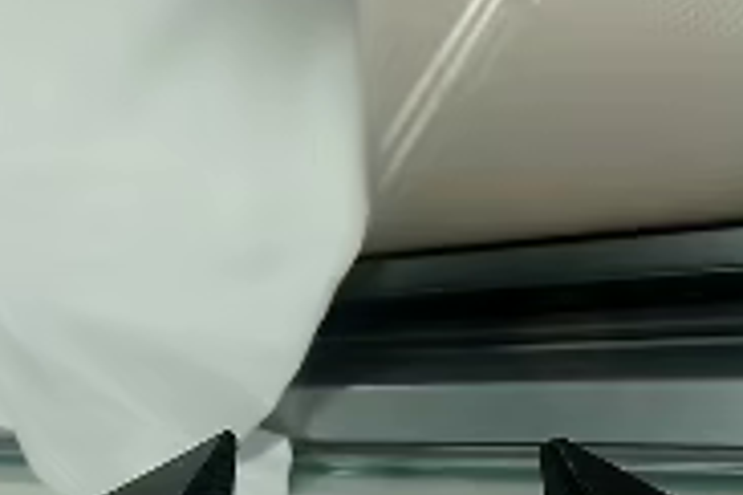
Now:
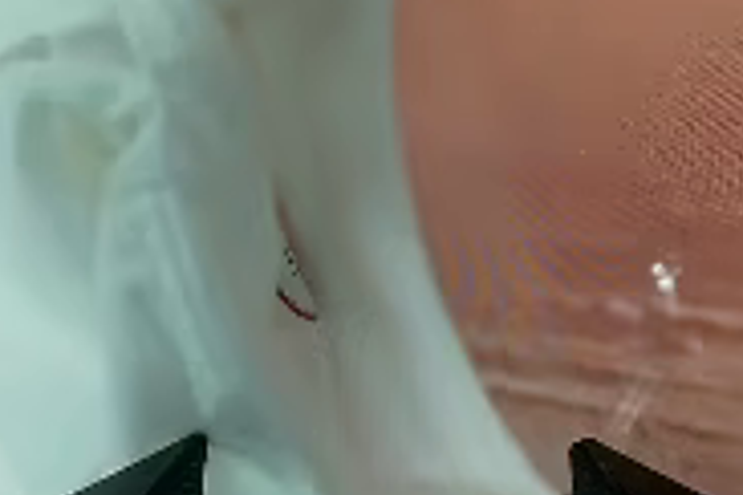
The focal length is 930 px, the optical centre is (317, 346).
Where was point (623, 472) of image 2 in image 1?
on the gripper
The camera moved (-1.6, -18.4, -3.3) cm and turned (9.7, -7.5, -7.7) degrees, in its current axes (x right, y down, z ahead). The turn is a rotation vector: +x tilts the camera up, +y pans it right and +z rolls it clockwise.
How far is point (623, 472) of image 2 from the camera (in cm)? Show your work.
Same point in image 1: it moves with the camera, so can't triangulate
Depth by eye: about 14.6 cm
